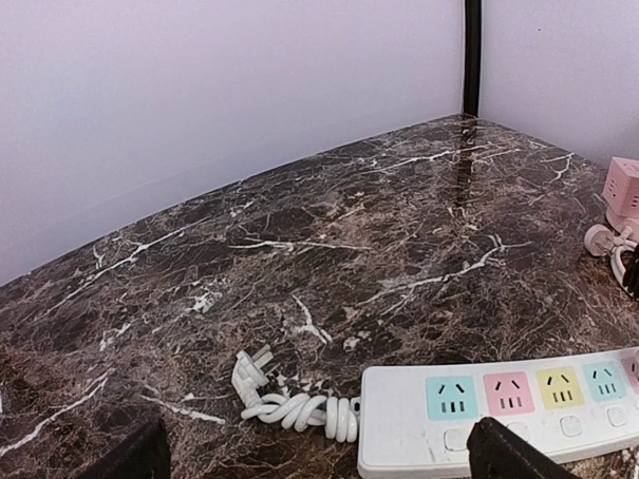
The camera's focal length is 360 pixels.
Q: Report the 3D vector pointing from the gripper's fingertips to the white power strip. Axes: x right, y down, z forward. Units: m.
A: 0.180, 0.051, 0.097
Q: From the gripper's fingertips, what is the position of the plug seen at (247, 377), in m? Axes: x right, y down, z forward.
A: -0.054, 0.038, 0.167
